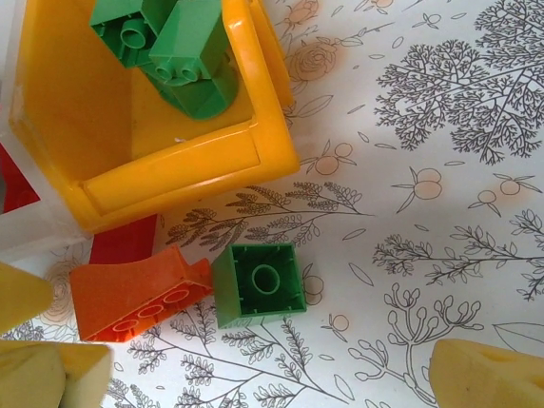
Q: To place the curved orange lego at pixel (120, 300) at the orange-yellow container at pixel (75, 119), would a person move it down or up in the picture?
A: Up
Q: Taking the orange-yellow container at pixel (75, 119) as the reference point, is the green lego at pixel (257, 278) to the right or to the left in the picture?
A: Right
Q: Hey, can you tell whether the gripper is left or right of the curved orange lego at pixel (120, 300) in this picture?
A: Right
